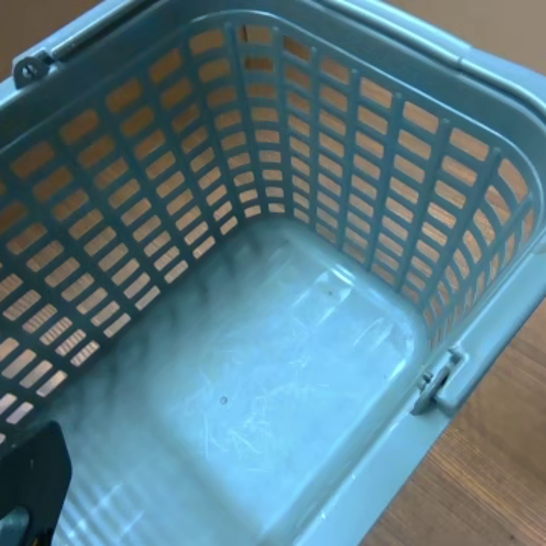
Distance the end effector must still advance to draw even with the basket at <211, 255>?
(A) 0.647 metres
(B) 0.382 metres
B
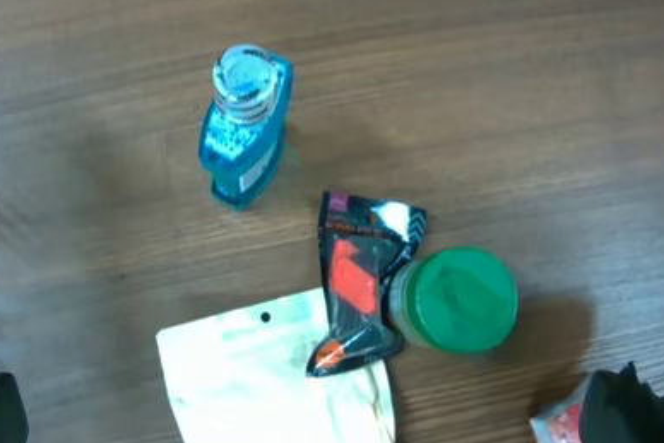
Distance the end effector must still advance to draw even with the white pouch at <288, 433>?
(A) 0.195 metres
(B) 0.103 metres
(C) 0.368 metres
A
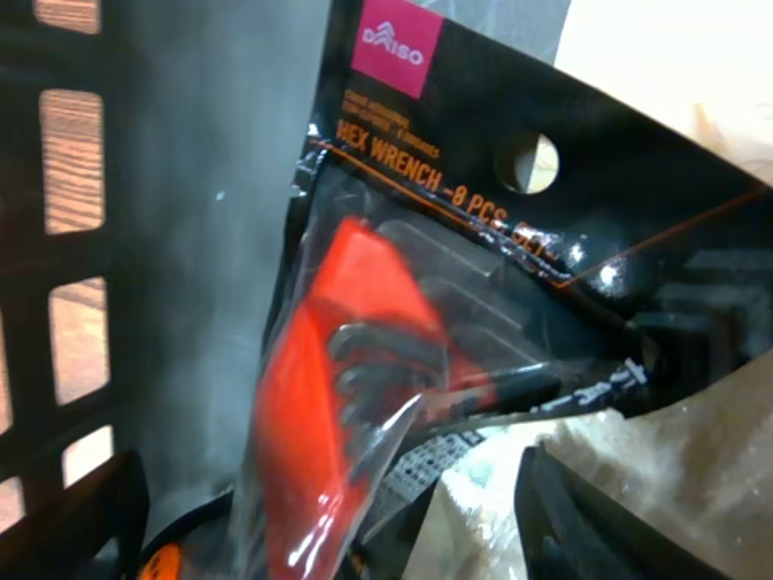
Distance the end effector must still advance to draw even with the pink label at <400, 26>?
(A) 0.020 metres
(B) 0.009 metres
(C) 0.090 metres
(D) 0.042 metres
A
